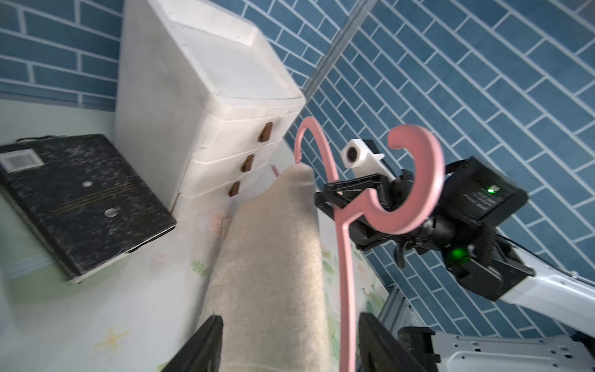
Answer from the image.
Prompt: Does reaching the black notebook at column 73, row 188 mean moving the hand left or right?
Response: Left.

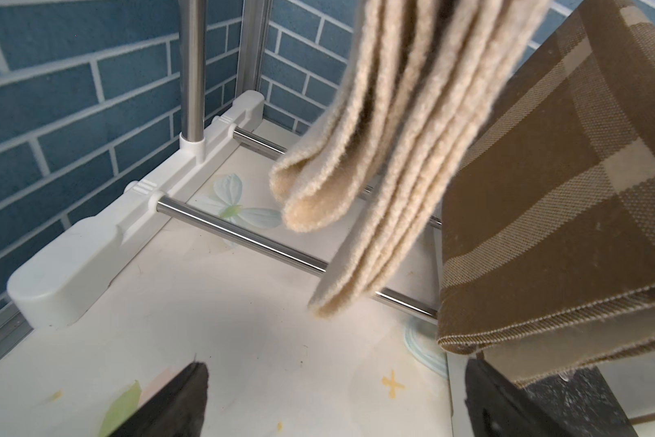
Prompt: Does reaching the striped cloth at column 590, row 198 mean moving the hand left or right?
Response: Right.

